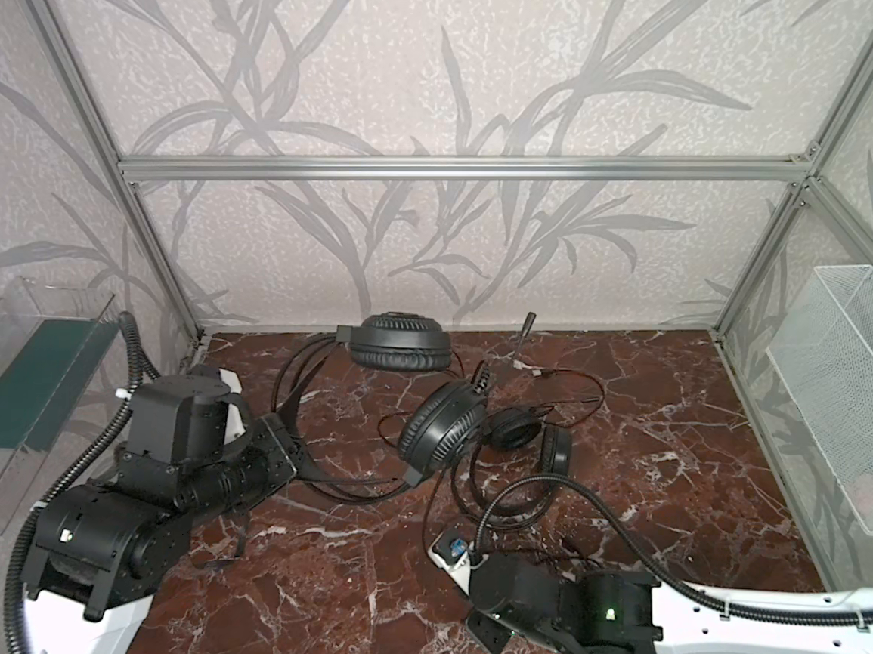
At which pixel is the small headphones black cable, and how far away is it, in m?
(537, 372), 1.157 m
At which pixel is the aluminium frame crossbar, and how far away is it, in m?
(131, 168), 0.957 m
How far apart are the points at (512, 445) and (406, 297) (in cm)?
41.3
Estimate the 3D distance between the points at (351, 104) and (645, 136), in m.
0.499
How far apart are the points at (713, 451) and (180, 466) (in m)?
0.952
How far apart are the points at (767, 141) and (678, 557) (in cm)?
72.2
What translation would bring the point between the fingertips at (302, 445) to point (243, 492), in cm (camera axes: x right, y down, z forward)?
-2.1, 2.7, -13.2
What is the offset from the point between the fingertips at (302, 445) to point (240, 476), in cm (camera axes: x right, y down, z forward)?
-2.3, 1.1, -13.5
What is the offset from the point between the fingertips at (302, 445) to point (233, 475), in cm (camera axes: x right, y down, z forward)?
-2.6, 1.0, -14.2
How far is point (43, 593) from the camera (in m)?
0.363
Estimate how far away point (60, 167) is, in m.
0.850
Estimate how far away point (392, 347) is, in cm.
51.2
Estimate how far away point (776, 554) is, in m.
0.915
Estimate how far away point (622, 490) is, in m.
0.991
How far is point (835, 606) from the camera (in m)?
0.450
